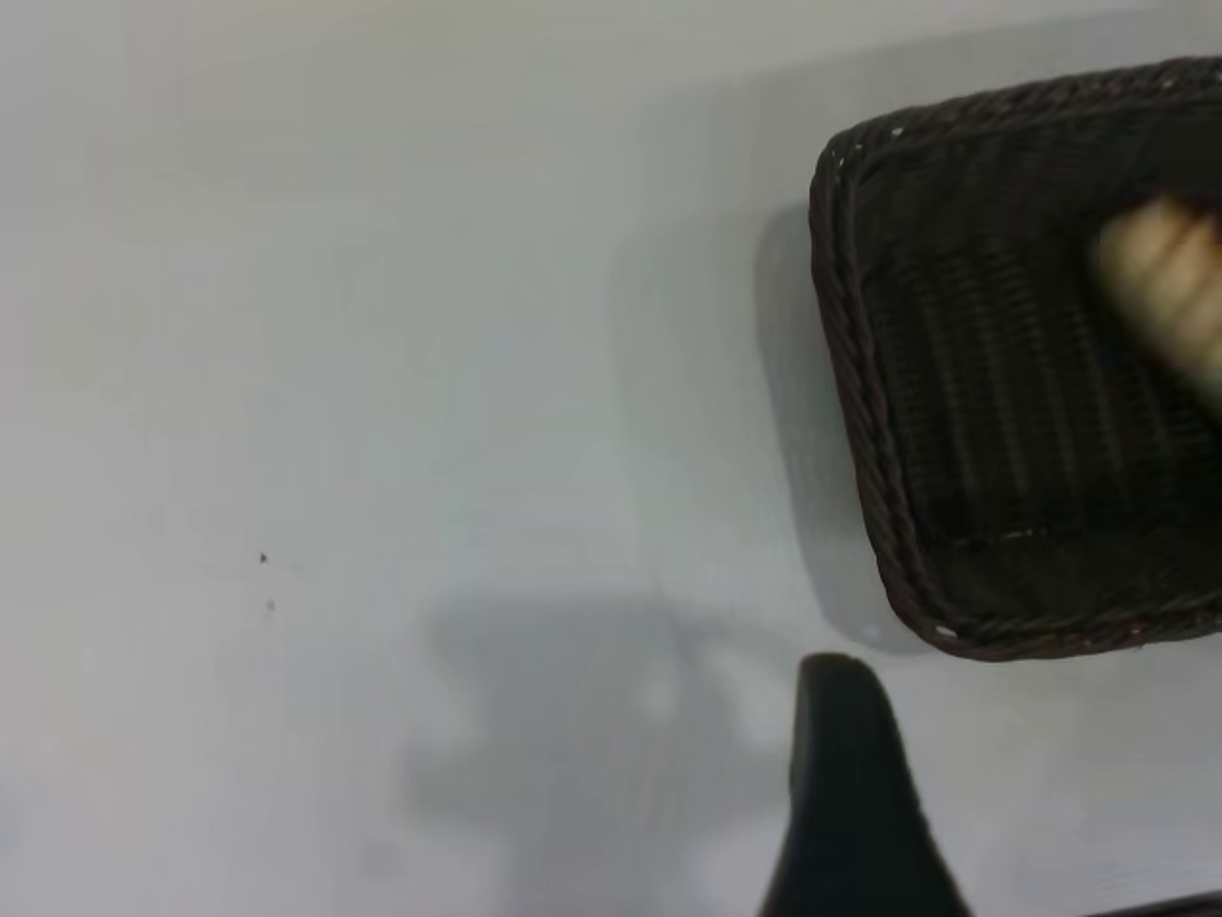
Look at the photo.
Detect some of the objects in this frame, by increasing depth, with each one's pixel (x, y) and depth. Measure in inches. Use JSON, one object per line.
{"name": "beige striped object", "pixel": [1159, 262], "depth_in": 18.9}
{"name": "dark brown wicker basket", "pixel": [1032, 482], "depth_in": 19.7}

